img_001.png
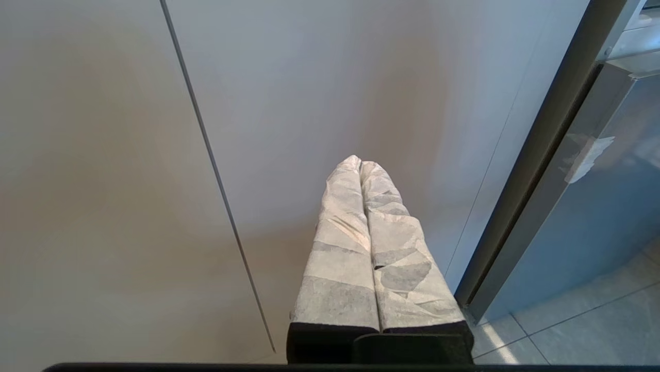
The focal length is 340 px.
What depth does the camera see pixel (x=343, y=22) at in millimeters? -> 357 millimetres.
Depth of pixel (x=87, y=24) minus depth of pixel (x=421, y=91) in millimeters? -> -175 millimetres.
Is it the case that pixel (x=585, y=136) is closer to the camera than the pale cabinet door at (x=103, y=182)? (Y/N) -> N.
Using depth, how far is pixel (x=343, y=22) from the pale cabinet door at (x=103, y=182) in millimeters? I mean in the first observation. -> 312 millimetres.
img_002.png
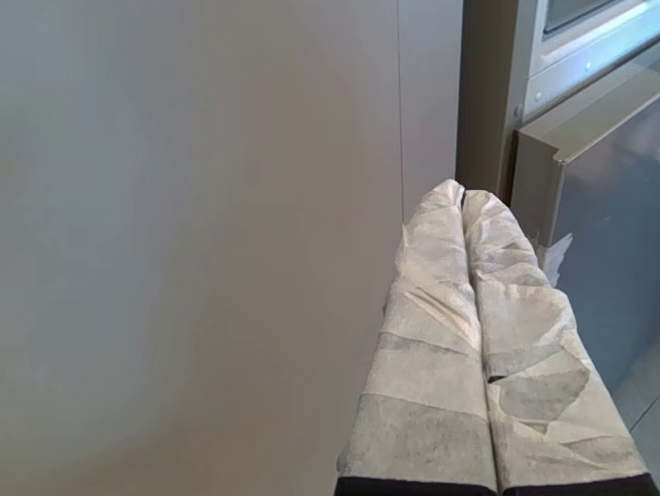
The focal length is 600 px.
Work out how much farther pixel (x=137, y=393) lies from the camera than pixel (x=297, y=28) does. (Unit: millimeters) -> 64 millimetres.
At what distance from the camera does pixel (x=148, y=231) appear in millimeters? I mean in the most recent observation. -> 354 millimetres.
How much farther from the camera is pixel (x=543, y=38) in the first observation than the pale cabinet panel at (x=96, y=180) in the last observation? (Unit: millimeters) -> 150 millimetres.
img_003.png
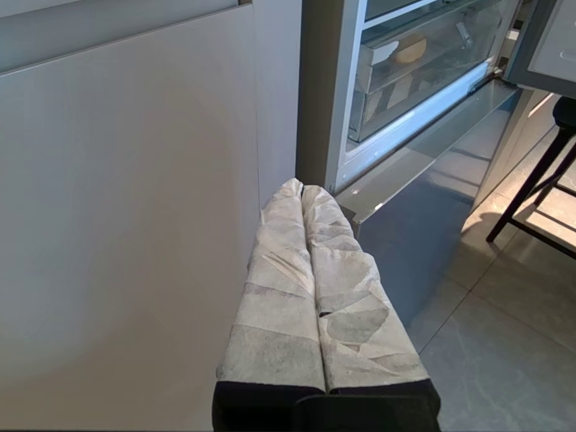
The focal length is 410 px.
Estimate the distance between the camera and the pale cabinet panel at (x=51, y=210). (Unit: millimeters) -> 303 millimetres.
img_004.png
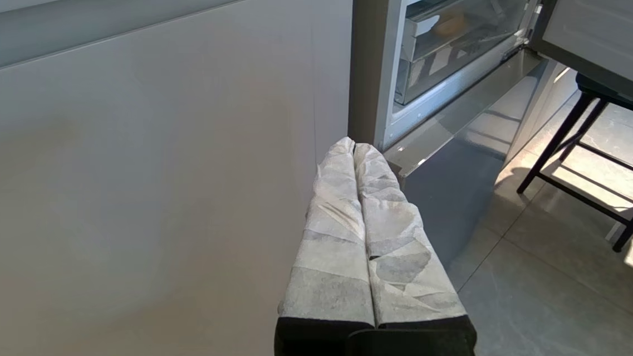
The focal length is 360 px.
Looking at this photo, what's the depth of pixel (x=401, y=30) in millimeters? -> 475 millimetres.
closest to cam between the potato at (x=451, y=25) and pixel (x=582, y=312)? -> The potato at (x=451, y=25).
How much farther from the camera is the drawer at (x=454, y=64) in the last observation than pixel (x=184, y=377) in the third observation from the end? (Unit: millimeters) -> 226 millimetres.
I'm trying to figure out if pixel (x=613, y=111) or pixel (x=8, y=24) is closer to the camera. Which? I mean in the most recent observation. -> Pixel (x=8, y=24).
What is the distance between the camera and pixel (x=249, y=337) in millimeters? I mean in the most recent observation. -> 631 millimetres.
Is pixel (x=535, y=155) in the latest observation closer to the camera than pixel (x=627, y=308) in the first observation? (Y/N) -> N.
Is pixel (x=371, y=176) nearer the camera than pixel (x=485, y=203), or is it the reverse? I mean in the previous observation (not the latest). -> Pixel (x=371, y=176).
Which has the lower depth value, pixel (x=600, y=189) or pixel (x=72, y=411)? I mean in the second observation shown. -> Pixel (x=72, y=411).
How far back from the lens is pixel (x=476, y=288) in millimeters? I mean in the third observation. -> 1467 millimetres.
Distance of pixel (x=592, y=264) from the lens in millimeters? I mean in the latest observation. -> 1327 millimetres.
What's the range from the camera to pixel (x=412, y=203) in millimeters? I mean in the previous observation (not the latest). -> 695 millimetres.
